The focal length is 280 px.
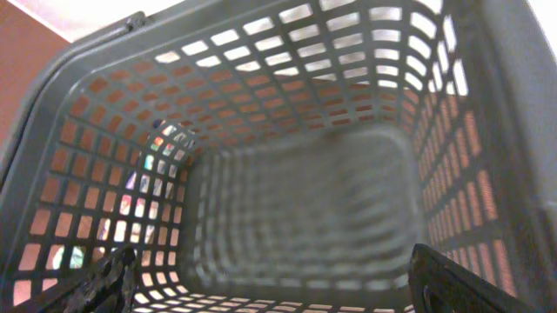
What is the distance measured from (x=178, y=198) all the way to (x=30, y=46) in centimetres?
67.7

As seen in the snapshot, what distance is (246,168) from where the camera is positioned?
0.460m

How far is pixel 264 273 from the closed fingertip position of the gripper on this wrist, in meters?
0.323

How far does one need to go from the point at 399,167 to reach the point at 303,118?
143 millimetres

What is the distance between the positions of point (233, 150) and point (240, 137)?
3.5 centimetres

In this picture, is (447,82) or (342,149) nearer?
(447,82)

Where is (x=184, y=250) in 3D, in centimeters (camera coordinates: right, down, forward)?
(-14.6, 15.2, 45.0)

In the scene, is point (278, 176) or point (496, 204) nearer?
point (496, 204)

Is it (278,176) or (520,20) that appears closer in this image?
(520,20)

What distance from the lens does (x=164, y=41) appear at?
27.7 centimetres

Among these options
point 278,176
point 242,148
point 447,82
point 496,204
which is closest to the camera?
point 496,204

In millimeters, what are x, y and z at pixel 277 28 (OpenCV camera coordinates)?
(1, -118, 260)

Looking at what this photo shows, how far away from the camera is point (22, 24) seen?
722mm

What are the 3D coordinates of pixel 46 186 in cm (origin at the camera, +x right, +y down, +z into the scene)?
(-25.0, 3.4, 30.5)

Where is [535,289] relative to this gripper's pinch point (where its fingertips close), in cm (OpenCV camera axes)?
(9.8, 1.6, 1.1)

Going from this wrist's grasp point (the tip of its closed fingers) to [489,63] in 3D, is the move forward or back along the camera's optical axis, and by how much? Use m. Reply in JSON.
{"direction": "forward", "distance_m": 0.038}

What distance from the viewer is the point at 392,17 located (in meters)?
0.238

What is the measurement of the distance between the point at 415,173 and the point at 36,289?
43.6 cm

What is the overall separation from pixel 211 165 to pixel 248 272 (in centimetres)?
19.0

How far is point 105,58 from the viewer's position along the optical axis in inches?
11.76

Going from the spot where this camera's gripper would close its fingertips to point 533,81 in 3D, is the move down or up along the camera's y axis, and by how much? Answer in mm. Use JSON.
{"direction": "up", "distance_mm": 65}

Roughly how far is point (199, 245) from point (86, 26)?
24.06 inches

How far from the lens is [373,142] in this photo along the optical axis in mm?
389

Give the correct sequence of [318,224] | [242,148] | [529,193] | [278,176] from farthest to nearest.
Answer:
[242,148] → [278,176] → [318,224] → [529,193]

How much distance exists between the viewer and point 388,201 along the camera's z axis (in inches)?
14.00

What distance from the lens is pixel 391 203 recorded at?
35.4 centimetres

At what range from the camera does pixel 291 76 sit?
1.052ft
